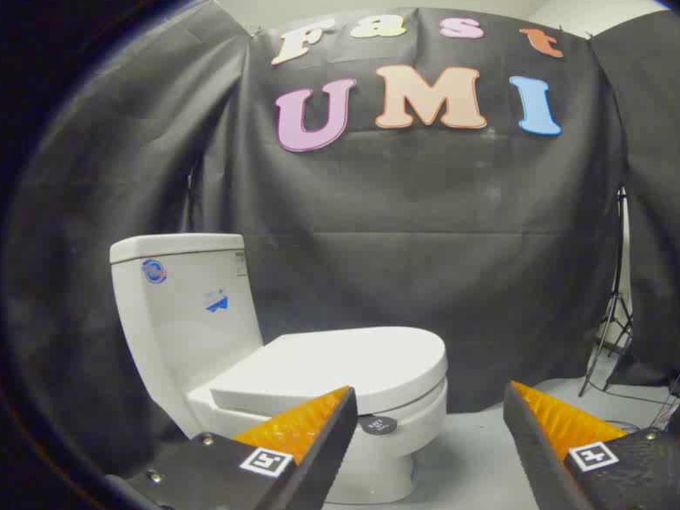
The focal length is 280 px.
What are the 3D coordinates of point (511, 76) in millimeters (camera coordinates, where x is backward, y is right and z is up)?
(-718, 534, 797)

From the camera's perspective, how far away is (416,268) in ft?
2.725

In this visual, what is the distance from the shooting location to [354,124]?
877 millimetres

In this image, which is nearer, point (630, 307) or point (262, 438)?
point (262, 438)

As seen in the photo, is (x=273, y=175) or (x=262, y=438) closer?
(x=262, y=438)

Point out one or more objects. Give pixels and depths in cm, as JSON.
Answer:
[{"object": "floor", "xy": [468, 490], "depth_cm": 42.6}]

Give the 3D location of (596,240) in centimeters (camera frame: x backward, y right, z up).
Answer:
(-67.0, 83.8, 8.7)

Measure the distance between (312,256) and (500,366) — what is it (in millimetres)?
761

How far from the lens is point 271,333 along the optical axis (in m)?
0.966

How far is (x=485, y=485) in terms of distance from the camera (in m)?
0.427

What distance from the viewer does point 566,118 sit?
2.183 feet

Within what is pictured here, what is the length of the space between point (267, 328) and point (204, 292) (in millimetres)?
456

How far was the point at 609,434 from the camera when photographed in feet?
0.145

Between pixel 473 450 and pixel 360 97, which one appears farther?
pixel 360 97

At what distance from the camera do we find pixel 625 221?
0.683 meters

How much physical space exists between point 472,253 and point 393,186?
34.0 centimetres

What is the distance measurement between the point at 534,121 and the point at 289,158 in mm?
850

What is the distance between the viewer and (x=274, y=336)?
3.163ft
